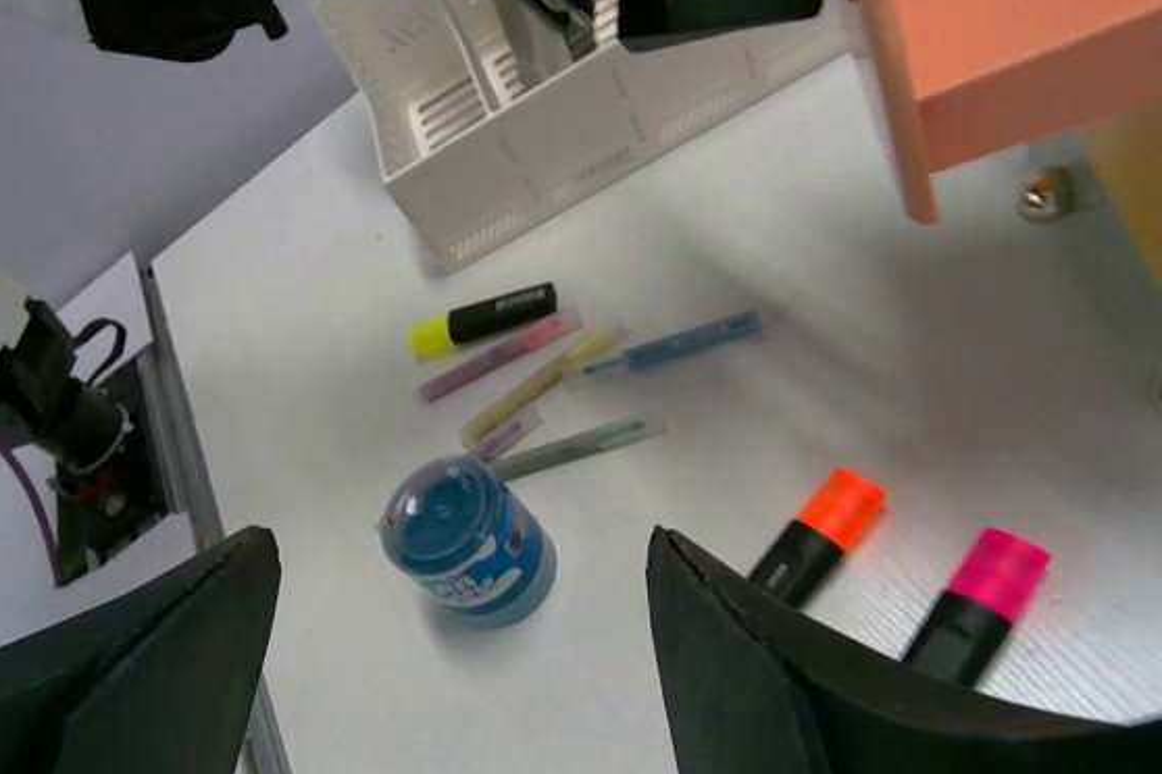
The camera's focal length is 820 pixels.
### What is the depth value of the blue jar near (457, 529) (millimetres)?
The camera is 376 millimetres from the blue jar near (457, 529).

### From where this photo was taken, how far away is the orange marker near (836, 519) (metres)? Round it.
0.35 metres.

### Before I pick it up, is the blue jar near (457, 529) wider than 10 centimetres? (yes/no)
No

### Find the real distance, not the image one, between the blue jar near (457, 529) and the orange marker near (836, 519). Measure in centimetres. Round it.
Just about 17 centimetres.

